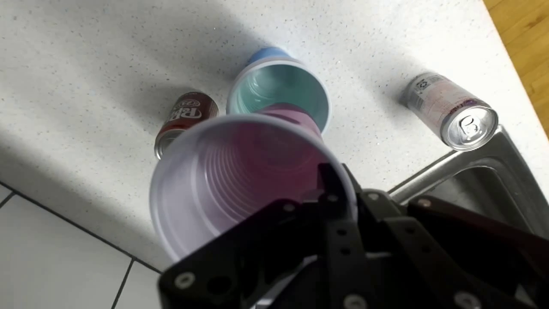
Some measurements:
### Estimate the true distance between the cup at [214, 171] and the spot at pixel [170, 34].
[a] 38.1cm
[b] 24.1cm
b

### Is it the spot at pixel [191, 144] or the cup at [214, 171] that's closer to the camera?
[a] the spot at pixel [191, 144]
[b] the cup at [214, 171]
a

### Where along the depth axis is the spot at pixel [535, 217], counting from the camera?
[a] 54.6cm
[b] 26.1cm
a

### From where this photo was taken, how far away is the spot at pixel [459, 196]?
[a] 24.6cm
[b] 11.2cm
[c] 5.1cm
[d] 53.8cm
d

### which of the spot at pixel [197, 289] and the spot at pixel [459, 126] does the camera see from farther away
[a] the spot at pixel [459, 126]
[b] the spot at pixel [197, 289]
a

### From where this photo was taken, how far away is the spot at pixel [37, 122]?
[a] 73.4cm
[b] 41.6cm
b

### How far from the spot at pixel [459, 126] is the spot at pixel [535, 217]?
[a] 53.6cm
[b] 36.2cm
b

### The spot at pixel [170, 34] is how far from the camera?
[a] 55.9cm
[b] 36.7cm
b

